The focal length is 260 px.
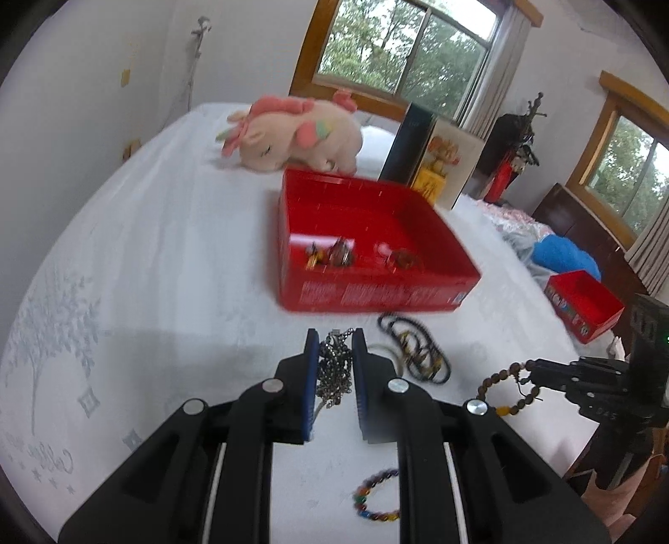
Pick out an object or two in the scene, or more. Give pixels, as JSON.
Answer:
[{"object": "silver chain", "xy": [333, 368]}]

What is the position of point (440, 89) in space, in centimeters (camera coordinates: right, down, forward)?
(92.8, -160.2, 170.9)

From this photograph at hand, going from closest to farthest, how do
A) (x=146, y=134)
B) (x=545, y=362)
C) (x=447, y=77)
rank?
(x=545, y=362) → (x=146, y=134) → (x=447, y=77)

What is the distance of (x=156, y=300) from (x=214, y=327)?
77mm

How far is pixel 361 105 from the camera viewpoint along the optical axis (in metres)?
1.67

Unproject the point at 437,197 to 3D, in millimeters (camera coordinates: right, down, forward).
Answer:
(235, -172, 542)

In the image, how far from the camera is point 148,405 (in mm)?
158

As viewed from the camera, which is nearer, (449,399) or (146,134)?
(449,399)

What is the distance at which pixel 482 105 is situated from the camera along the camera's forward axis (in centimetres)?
158.3

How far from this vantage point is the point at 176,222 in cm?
32.1

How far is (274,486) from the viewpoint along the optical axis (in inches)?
5.71

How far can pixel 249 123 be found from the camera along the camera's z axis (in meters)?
0.40

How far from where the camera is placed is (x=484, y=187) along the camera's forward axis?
2.16 m

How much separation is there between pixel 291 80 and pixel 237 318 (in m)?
1.83

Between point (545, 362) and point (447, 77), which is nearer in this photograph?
point (545, 362)

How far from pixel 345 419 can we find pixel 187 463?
0.605 ft

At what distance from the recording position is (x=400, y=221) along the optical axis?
0.47 m

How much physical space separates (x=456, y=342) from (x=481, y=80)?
7.703 feet
